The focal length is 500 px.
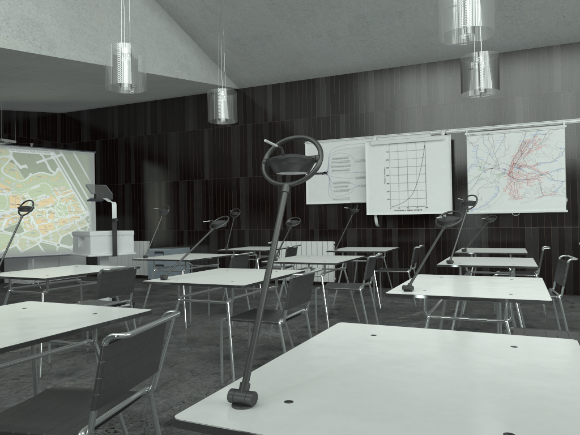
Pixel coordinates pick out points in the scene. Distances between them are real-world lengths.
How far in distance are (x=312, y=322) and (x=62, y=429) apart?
12.0 ft

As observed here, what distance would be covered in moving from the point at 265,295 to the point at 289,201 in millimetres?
7030

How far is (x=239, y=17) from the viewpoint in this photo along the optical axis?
6729mm

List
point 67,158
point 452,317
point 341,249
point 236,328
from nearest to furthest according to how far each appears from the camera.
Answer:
point 452,317, point 236,328, point 341,249, point 67,158

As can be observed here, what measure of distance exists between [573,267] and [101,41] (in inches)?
250

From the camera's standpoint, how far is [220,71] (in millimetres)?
7958

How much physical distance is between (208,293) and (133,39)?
3.26 metres

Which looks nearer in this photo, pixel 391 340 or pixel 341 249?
pixel 391 340

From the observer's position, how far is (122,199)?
9412 mm

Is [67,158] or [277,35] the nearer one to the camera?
[277,35]

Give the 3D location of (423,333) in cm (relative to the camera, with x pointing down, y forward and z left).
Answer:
(35, 150, -40)

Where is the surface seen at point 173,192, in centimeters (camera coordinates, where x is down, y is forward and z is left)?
(-44, 894, 207)

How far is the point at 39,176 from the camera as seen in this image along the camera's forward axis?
27.0ft

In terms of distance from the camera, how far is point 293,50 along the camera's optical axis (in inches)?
287

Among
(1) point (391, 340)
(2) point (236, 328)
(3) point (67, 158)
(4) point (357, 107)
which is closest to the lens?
(1) point (391, 340)

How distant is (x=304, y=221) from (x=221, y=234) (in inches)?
60.3

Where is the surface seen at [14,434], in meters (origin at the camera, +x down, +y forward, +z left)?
(0.62, 1.44, 0.79)

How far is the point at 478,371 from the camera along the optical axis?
112 centimetres

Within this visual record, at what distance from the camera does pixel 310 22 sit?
6.67m

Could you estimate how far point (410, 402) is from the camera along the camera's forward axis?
0.94 meters

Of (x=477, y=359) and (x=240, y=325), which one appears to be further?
(x=240, y=325)

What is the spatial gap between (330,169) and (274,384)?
22.2 feet

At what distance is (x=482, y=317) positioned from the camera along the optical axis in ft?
16.7
